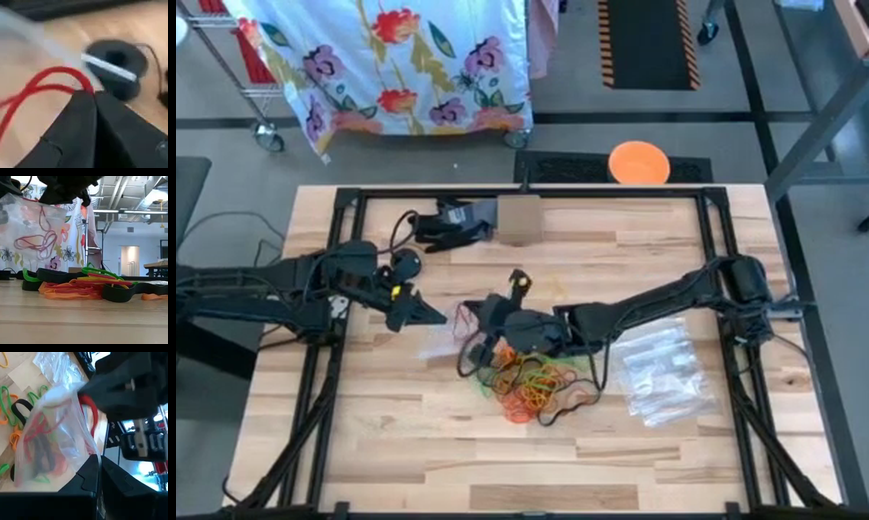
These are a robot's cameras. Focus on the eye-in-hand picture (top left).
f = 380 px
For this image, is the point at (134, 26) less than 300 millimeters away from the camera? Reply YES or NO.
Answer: NO.
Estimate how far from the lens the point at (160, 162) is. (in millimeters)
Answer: 68 millimeters.
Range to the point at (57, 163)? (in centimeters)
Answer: It's about 6.6 centimeters away.
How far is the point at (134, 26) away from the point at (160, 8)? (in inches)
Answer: 2.7 inches
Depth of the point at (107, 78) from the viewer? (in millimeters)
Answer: Roughly 391 millimeters.
